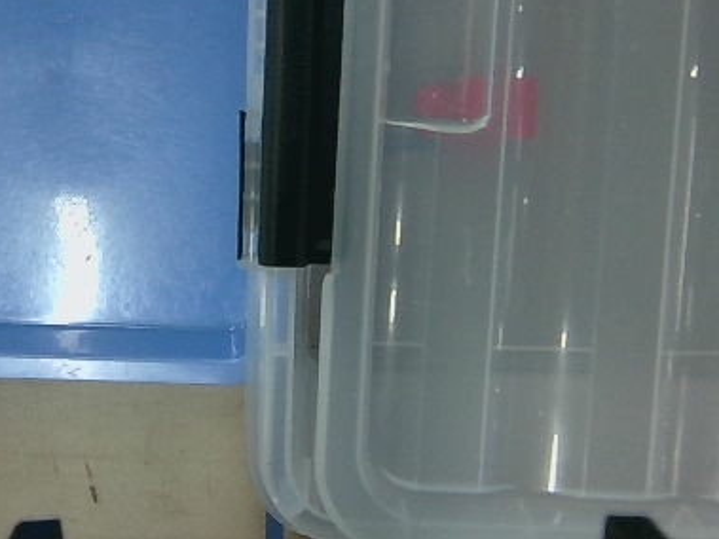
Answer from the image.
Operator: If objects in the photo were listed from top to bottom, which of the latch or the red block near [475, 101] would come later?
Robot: the red block
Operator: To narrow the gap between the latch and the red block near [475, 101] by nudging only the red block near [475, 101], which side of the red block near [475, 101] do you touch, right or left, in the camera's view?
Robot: right
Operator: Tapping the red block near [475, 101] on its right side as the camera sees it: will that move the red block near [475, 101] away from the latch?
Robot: no
